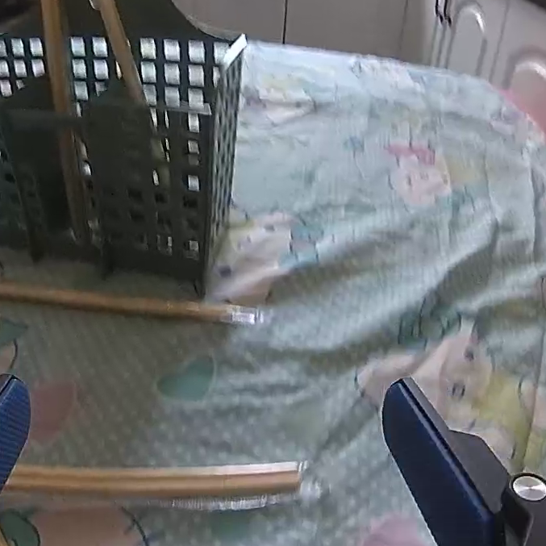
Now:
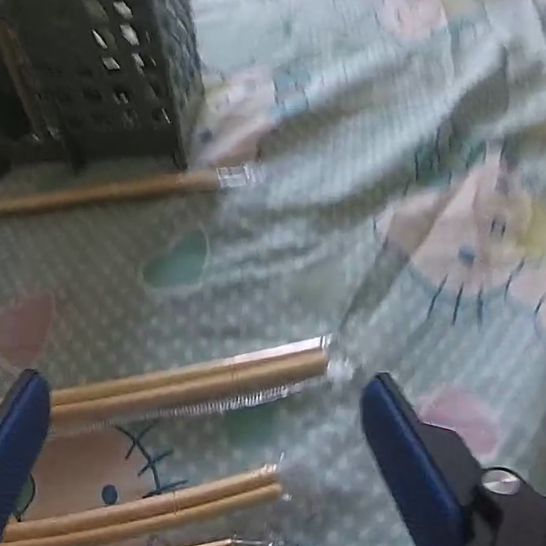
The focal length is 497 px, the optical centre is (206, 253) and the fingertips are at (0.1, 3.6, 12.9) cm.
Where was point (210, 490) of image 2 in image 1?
out of view
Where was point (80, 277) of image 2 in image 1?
[101, 376]
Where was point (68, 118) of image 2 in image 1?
[111, 230]
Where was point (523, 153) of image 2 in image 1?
[493, 327]
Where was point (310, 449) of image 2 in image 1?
out of view
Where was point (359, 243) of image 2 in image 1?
[341, 390]
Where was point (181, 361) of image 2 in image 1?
[180, 463]
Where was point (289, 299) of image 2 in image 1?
[276, 427]
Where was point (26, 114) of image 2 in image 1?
[69, 212]
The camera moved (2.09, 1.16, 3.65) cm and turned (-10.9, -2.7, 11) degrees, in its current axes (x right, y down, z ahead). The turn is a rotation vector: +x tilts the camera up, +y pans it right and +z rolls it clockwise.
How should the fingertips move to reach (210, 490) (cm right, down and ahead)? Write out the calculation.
In image 1: out of view, so can't triangulate
Depth ≈ 13.1 cm
Right of the camera ≈ 0.1 cm
Down from the camera ≈ 6.8 cm
From the fingertips = (right, down, depth) − fingertips = (0.1, 6.8, 13.1) − (0.1, 3.6, 12.9) = (0.0, 3.2, 0.2) cm
Between the fingers? no
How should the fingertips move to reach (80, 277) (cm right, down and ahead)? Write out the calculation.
In image 1: (101, 376)
Lens distortion: small
Corrected for the turn = (101, 376) rotated by (10.9, 2.7, -11) degrees = (144, 294)
Shift in x = 144 − 80 = 64 px
Pixels from centre = 144 − 206 = -62 px
Depth = (focal length × move right − pixels from centre × move ahead) ÷ shift = (497 × 2.09 − (-62) × 3.65) ÷ 64 = (1038.73 − (-226.3)) ÷ 64 = 1265.03 ÷ 64 = 19.8 cm
Right of the camera ≈ -5.2 cm
Down from the camera ≈ 1.0 cm
From the fingertips = (right, down, depth) − fingertips = (-5.2, 1.0, 19.8) − (0.1, 3.6, 12.9) = (-5.3, -2.6, 6.9) cm
Between the fingers? no
